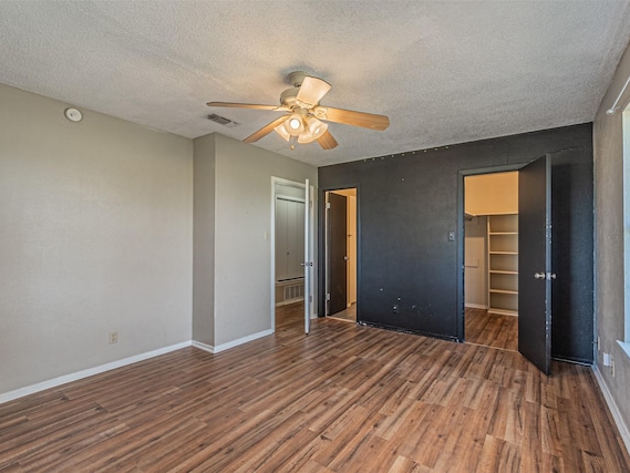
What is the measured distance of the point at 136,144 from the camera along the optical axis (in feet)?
11.1

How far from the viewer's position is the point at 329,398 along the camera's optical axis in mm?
2546

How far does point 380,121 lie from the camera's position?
7.32 ft

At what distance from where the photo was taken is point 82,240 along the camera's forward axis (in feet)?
9.85

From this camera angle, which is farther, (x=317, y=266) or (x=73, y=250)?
(x=317, y=266)

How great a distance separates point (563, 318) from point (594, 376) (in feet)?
1.92

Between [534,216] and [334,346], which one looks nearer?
[534,216]

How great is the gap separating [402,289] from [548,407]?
2169mm

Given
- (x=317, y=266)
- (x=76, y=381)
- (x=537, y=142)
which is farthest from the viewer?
(x=317, y=266)

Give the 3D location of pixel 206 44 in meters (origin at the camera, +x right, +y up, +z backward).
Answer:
(-0.67, 1.19, -2.00)

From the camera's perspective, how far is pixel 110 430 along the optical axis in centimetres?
218

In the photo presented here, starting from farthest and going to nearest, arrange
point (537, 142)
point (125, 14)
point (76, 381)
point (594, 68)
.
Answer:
point (537, 142), point (76, 381), point (594, 68), point (125, 14)

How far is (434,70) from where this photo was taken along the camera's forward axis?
7.30 feet

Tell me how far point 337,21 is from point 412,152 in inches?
110

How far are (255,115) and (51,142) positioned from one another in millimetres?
1760

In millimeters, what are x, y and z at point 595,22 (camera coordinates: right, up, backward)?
(1548, 1179, -1697)

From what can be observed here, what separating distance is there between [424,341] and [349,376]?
1.44 metres

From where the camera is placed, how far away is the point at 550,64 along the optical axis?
2130mm

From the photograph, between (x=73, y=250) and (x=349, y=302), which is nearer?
(x=73, y=250)

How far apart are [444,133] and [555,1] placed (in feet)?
6.61

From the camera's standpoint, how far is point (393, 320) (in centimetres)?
442

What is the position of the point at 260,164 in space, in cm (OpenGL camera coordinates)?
(-71, 95, -421)

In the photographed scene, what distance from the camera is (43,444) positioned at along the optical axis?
6.71ft
